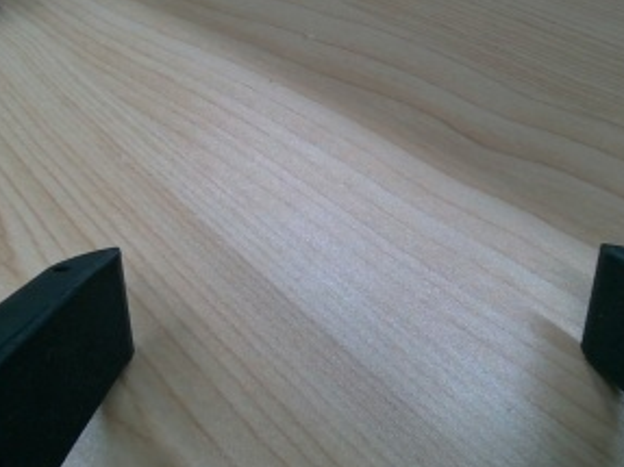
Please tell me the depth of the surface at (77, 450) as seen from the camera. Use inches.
roughly 3.9 in
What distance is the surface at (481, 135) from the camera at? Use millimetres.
roughly 161 mm
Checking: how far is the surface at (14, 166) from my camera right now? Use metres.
roughly 0.148 m
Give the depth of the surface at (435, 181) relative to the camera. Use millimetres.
roughly 148 mm
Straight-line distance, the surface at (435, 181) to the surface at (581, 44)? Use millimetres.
roughly 107 mm
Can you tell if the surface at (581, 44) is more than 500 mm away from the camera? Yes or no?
no
